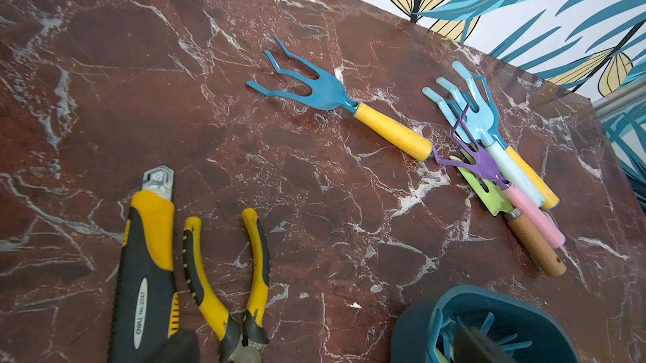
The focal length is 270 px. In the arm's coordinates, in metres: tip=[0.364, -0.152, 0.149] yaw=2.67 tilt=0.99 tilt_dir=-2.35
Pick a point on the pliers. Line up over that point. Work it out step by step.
Pliers: at (244, 339)
Spot straight below the gripper: (256, 333)
Error right in the image ≈ -0.008 m
Error up in the image ≈ -0.003 m
Image right, in the arm's axes = (cos(yaw), sin(yaw)) = (cos(2.67), sin(2.67)) = (-0.891, 0.454)
Image up, in the arm's axes = (-sin(yaw), cos(yaw)) = (-0.454, -0.891)
Move = error right × image right + error up × image up = -0.008 × (-0.891, 0.454) + (-0.003) × (-0.454, -0.891) = (0.008, -0.001) m
Goal = tip + move = (0.364, -0.152) + (0.008, -0.001) = (0.372, -0.153) m
Distance to move = √(0.008² + (-0.001)²) = 0.008 m
Lined up already (within 0.02 m)? 0.008 < 0.02, so yes
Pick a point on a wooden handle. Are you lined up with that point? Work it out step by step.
Wooden handle: at (541, 252)
Spot straight below the gripper: (256, 333)
Error right in the image ≈ 0.337 m
Error up in the image ≈ 0.080 m
Image right, in the arm's axes = (cos(yaw), sin(yaw)) = (cos(2.67), sin(2.67)) = (-0.891, 0.454)
Image up, in the arm's axes = (-sin(yaw), cos(yaw)) = (-0.454, -0.891)
Move = error right × image right + error up × image up = 0.337 × (-0.891, 0.454) + 0.080 × (-0.454, -0.891) = (-0.337, 0.082) m
Goal = tip + move = (0.364, -0.152) + (-0.337, 0.082) = (0.027, -0.070) m
Distance to move = √((-0.337)² + 0.082²) = 0.347 m
Lined up (within 0.02 m)? 0.347 ≥ 0.02, so no
